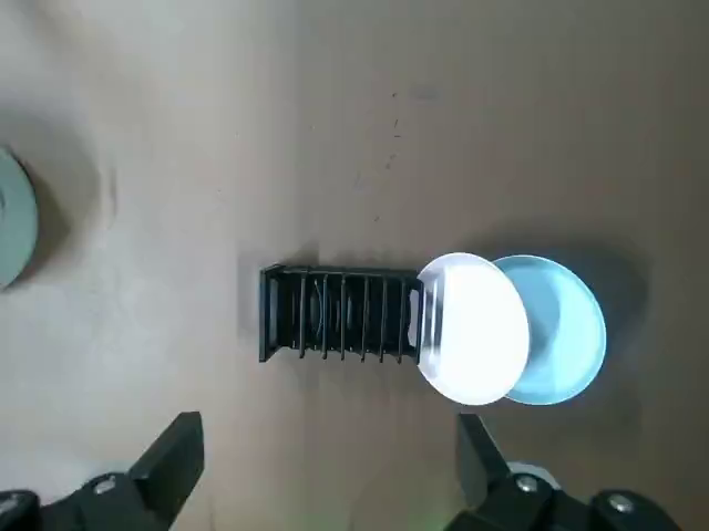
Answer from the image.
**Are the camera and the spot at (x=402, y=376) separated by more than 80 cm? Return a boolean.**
false

